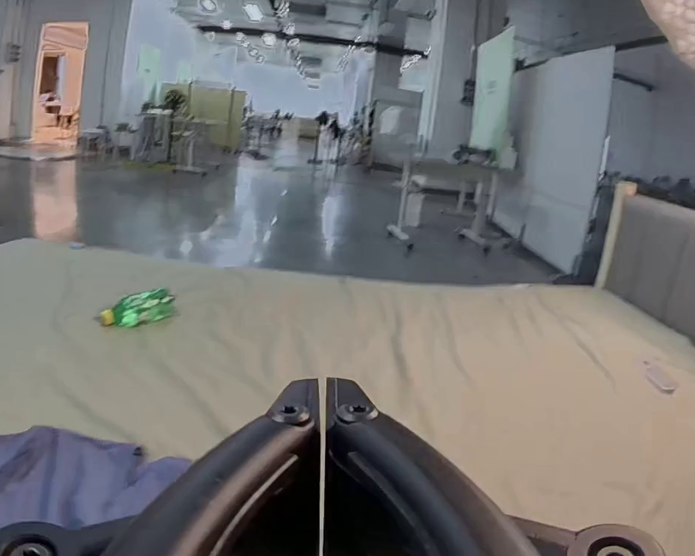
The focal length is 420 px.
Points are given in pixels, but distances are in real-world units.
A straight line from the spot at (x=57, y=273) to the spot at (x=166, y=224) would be 2.49 meters long.
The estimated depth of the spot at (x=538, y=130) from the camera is 3.56 meters.
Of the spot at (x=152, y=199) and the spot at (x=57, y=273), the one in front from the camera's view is the spot at (x=57, y=273).
